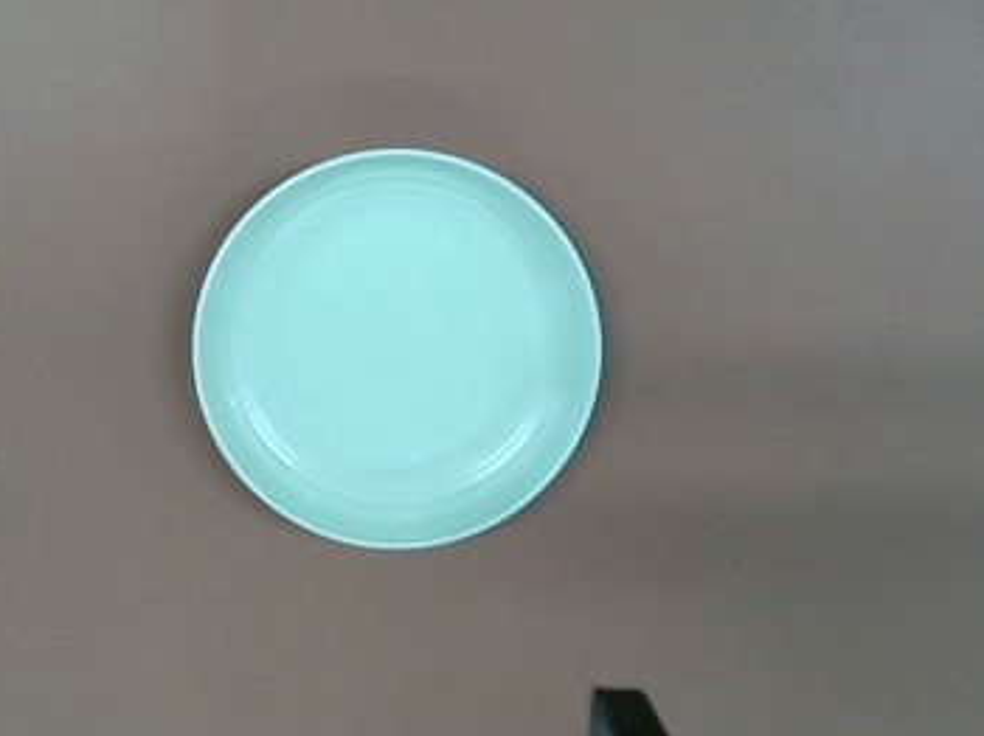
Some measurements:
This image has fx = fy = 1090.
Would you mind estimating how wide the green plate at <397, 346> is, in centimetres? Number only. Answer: 20.0
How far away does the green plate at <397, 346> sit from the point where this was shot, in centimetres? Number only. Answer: 54.8
